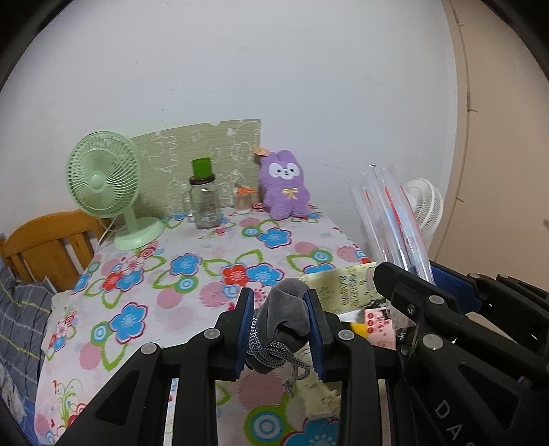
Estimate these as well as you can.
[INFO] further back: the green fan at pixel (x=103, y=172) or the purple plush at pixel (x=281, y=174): The purple plush
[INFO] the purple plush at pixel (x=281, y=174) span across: 11.9 cm
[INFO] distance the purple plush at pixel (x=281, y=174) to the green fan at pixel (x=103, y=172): 47.4 cm
